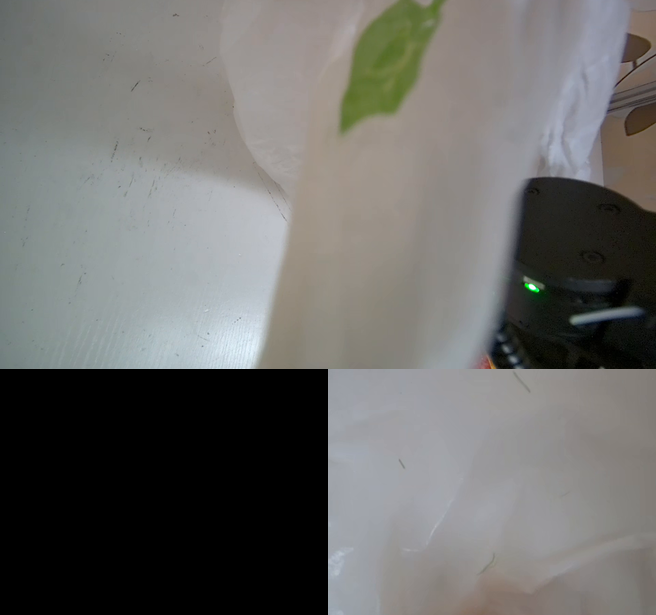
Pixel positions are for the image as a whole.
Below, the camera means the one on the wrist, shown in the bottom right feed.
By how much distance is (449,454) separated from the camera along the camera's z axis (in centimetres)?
11.6

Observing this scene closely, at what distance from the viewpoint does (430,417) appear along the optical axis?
0.386 ft

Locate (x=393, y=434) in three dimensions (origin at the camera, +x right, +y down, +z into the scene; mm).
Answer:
(-35, -18, 115)

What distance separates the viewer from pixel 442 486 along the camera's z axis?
113 mm

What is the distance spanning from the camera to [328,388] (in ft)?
0.384

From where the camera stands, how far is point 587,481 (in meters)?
0.120

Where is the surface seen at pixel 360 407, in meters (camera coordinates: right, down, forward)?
(-0.047, -0.028, 0.116)

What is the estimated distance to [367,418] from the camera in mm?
116

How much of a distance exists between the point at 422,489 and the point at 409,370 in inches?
1.62

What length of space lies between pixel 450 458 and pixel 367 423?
32 millimetres

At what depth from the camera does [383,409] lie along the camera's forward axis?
0.384 ft

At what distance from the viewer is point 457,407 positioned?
11.9 centimetres

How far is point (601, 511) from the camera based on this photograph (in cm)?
11.9

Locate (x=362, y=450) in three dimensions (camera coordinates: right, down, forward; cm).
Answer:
(-4.6, -1.3, 11.4)
